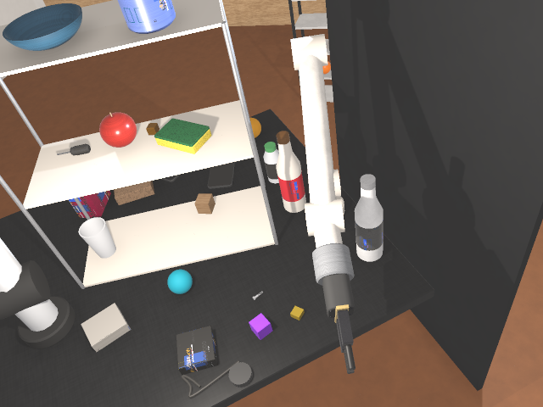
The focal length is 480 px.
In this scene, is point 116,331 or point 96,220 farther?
point 96,220

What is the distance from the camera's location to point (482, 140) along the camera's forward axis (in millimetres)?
1050

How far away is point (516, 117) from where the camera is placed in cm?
93.1

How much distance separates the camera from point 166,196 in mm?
1363

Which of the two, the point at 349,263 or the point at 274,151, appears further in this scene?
the point at 274,151

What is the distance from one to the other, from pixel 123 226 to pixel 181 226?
6.68 inches

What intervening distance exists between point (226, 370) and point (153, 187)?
63.7cm

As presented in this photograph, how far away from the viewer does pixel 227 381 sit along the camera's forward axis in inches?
37.21

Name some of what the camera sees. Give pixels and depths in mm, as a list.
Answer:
- sponge (183, 136): 1012 mm
- cap (240, 374): 938 mm
- screwdriver (78, 150): 1058 mm
- ball (180, 281): 1075 mm

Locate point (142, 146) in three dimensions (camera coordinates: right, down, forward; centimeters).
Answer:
(-28.7, -12.7, 105.6)

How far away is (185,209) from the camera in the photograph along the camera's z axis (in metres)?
1.302

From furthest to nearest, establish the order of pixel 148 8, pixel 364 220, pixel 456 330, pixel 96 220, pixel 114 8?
pixel 456 330 → pixel 96 220 → pixel 364 220 → pixel 114 8 → pixel 148 8

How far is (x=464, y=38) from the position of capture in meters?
0.971

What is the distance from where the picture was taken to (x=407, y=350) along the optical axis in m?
1.738

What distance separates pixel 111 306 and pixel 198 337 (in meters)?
0.235

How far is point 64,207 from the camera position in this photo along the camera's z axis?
4.599 ft

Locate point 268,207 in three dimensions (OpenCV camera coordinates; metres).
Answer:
(-0.007, 0.009, 1.076)

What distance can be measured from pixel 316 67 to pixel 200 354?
629mm
